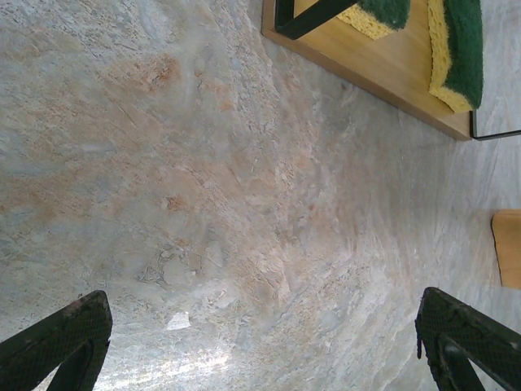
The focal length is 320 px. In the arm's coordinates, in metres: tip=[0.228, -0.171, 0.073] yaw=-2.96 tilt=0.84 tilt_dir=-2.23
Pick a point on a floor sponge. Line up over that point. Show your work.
Floor sponge: at (454, 19)
Going straight down, the gripper lands at: (170, 273)
Error right in the image ≈ 0.242 m
Error up in the image ≈ 0.193 m
Image right, in the arm's axes = (cos(yaw), sin(yaw)) = (cos(-2.96), sin(-2.96)) = (-0.984, -0.181)
Image up, in the arm's axes = (-sin(yaw), cos(yaw)) = (0.181, -0.984)
Move = error right × image right + error up × image up = 0.242 × (-0.984, -0.181) + 0.193 × (0.181, -0.984) = (-0.203, -0.234) m
Target = tip + move = (0.228, -0.171) + (-0.203, -0.234) = (0.025, -0.405) m
Length of the move = √((-0.203)² + (-0.234)²) = 0.310 m
Lined up already (within 0.02 m)? 0.310 ≥ 0.02, so no
